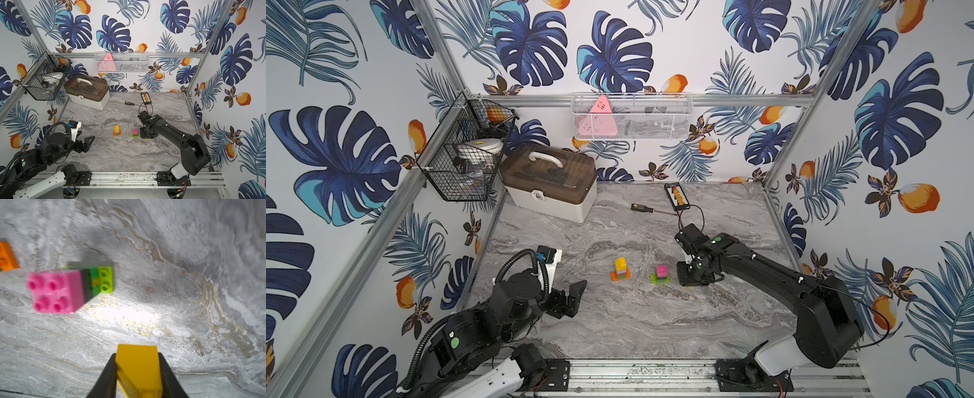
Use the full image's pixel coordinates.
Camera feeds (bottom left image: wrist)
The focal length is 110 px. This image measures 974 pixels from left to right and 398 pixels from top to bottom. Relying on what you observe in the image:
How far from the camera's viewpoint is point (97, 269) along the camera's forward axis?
136 mm

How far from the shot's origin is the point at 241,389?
182mm

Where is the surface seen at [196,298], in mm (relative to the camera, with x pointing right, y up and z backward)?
(84, 1, -145)

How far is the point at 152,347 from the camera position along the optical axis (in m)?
0.090

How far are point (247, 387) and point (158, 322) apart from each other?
0.186 meters

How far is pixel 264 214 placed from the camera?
109mm

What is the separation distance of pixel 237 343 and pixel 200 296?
9.1 centimetres

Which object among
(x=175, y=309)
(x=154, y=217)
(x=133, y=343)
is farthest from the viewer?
(x=133, y=343)

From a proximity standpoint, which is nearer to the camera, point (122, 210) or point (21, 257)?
point (122, 210)

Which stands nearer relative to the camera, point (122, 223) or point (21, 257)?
point (122, 223)

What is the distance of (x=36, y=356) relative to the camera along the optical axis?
214 millimetres

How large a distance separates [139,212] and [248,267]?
141 millimetres

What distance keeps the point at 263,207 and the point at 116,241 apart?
15.9cm

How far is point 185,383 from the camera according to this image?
0.633 feet

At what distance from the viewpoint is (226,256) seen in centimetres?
12.5

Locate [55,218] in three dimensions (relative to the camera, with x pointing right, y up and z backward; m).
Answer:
(-0.092, 0.090, -0.136)

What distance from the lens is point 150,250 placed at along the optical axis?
13.4 cm
